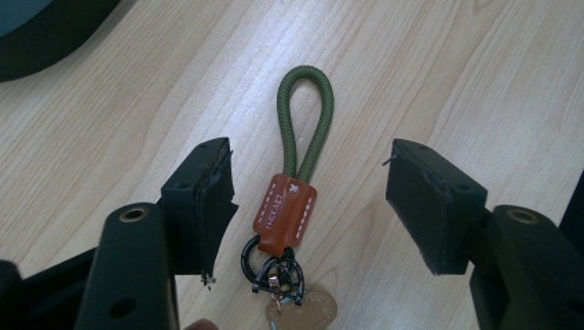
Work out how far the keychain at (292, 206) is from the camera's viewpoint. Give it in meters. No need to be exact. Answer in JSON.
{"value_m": 0.15}

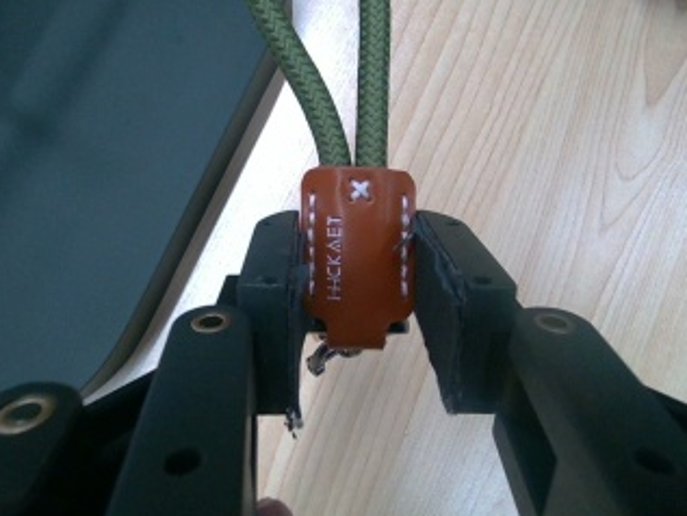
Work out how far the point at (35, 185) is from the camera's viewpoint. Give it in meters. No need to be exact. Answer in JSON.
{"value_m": 0.22}

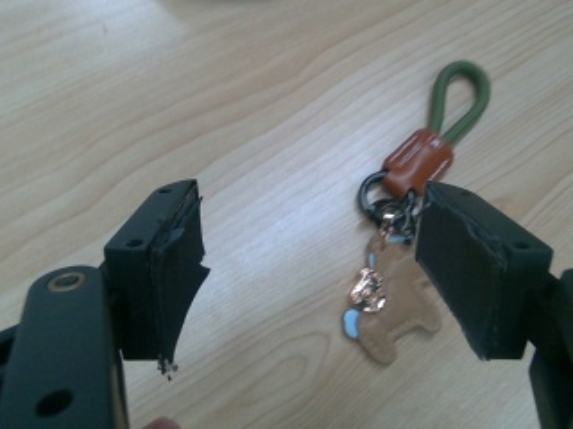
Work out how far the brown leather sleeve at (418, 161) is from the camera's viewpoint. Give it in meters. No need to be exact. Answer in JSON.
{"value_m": 0.19}

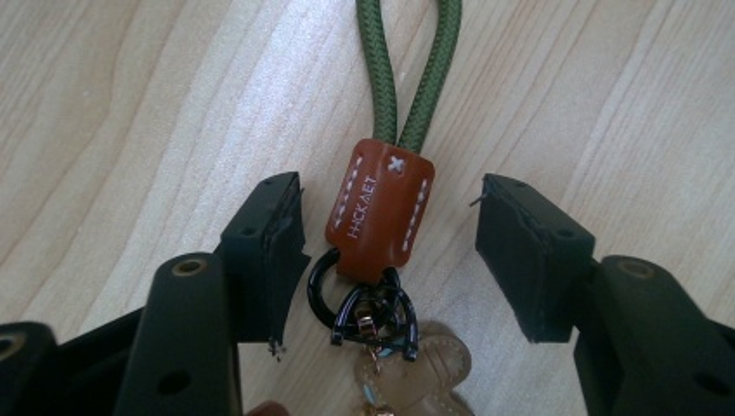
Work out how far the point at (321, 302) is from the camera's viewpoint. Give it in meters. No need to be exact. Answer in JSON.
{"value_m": 0.11}

